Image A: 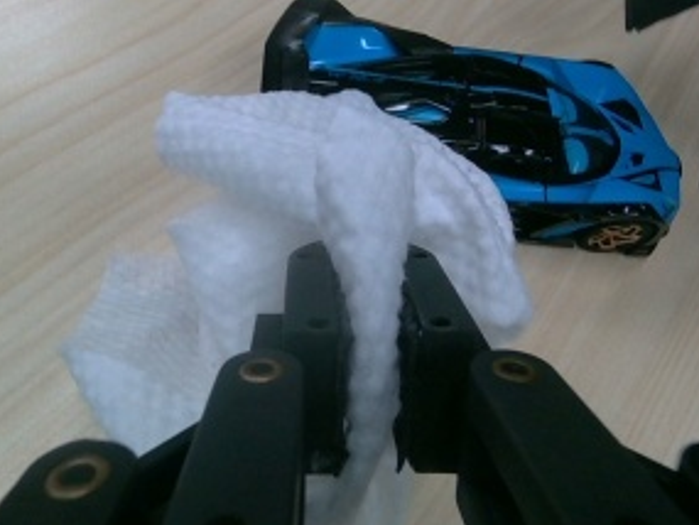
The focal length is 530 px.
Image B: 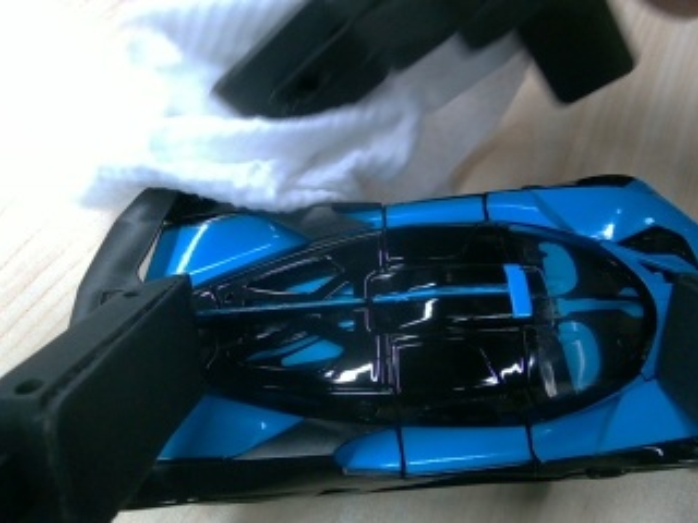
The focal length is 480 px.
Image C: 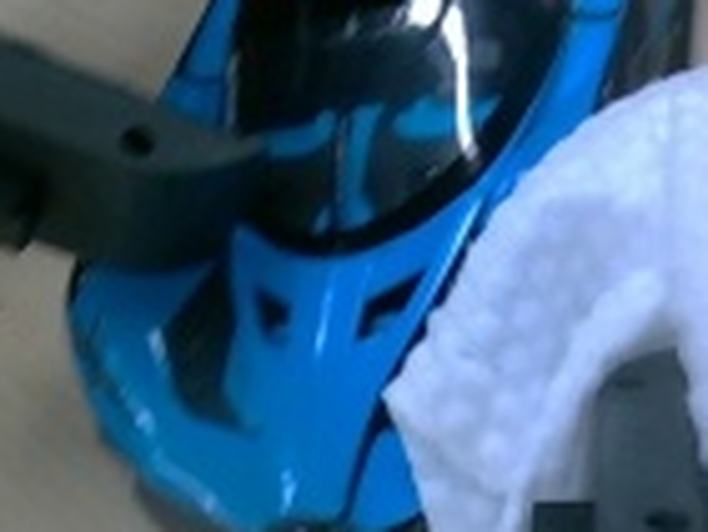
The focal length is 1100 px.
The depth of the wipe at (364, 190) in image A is 93 mm.
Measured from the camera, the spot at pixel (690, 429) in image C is 75 mm away.
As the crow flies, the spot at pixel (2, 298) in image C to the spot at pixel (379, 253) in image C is 82 mm.
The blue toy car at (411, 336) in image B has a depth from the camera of 85 mm.
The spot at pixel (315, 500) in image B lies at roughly 108 mm from the camera.
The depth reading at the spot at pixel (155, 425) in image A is 116 mm.
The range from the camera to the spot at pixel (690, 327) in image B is 72 mm.
